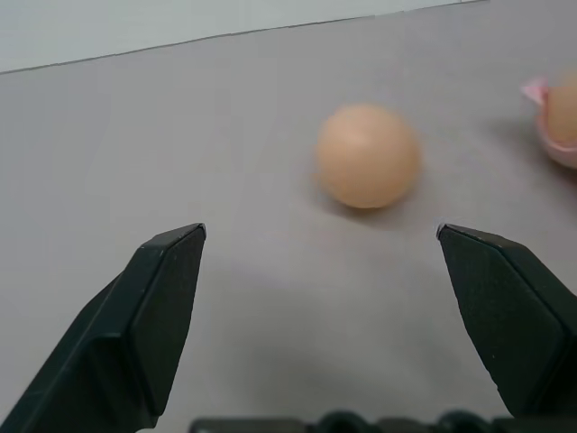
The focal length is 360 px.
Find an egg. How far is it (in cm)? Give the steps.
Position in the image: (367, 148)
Edge pixels: (316, 159), (420, 152)
Span in pixels = √((420 − 316)² + (159 − 152)²) = 104 px
Physical span ≈ 4.0 cm
Depth = focal length × physical span ÷ span in pixels = 360 × 4.0 ÷ 104 = 13.8 cm
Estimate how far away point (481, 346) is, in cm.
8.1
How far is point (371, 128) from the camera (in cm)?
13.2
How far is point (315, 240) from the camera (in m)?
0.141
